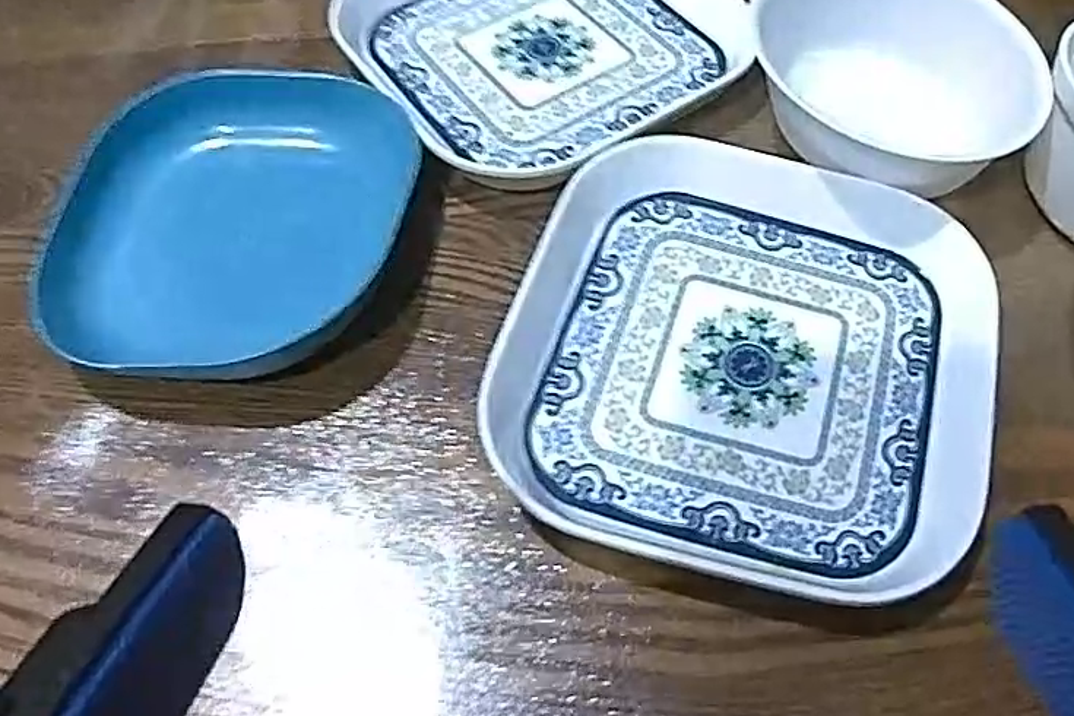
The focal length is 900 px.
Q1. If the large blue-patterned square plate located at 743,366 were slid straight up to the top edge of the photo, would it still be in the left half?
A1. No

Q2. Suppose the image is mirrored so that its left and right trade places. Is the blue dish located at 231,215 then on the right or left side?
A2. Right

